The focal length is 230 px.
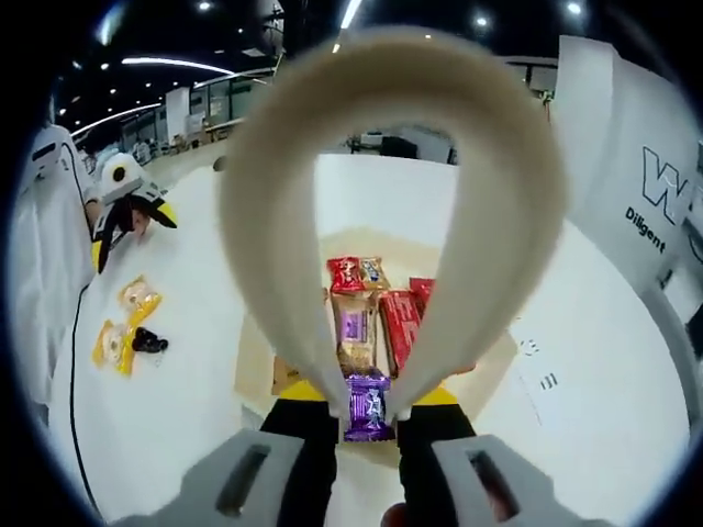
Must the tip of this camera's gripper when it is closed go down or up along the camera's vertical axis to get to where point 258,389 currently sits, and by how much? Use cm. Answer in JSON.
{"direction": "down", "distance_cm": 2.6}

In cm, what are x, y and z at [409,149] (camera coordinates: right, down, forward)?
(50.8, -136.9, 228.7)

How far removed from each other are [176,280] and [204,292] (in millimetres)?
52

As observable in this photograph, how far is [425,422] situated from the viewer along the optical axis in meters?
0.07

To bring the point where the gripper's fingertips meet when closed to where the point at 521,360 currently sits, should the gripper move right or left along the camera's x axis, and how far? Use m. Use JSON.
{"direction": "right", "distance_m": 0.133}

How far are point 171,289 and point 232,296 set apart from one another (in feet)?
0.27

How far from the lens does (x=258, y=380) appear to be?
14.1cm

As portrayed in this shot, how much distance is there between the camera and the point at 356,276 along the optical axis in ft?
0.67

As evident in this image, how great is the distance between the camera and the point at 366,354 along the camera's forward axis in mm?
141

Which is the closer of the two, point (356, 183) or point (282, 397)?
point (282, 397)

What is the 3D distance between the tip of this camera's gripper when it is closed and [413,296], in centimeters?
7.8

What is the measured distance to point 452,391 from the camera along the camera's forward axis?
0.13 m

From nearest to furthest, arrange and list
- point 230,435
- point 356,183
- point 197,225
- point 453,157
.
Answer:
1. point 230,435
2. point 197,225
3. point 356,183
4. point 453,157

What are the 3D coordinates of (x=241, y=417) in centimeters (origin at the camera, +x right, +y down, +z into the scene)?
(-8.2, 9.7, 11.7)

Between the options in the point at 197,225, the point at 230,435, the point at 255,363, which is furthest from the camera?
the point at 197,225

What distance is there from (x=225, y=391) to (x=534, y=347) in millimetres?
274

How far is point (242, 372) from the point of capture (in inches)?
5.60

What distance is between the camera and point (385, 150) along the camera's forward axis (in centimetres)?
247.3

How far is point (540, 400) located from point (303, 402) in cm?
19.8

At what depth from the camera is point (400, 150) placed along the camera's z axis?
235.7 centimetres

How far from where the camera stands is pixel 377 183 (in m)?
0.45

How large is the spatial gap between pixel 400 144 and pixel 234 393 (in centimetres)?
273.6

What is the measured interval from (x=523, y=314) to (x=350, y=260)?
199 mm

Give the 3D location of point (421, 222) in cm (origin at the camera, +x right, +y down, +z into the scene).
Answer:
(8.9, -7.8, 34.3)

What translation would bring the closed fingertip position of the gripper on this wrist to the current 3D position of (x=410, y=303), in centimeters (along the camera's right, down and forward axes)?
(2.6, -3.1, 5.4)

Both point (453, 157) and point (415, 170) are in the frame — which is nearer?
point (415, 170)
